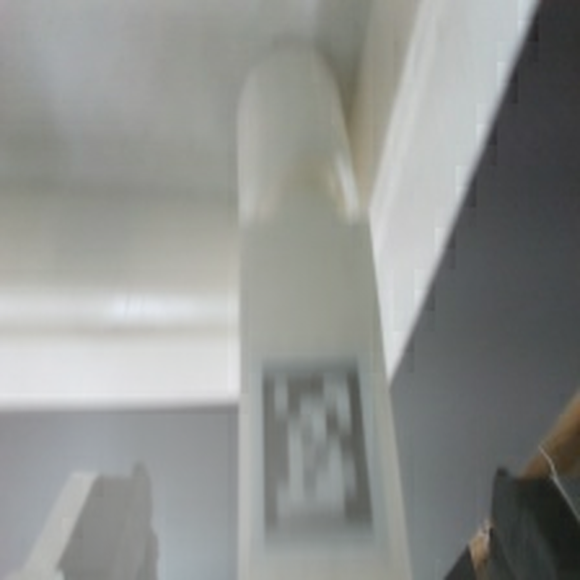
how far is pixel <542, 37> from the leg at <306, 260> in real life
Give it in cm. 9.4
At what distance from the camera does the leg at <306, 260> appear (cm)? 9.4
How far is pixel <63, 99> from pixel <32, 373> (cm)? 4.8
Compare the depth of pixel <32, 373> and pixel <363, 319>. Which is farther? pixel <32, 373>
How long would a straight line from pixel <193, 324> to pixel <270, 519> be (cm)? 6.0
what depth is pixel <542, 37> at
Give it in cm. 13.1
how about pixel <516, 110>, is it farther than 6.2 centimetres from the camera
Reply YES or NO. YES
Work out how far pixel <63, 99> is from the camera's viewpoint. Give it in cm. 11.8
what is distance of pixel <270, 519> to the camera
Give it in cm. 7.8
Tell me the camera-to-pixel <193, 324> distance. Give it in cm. 12.8
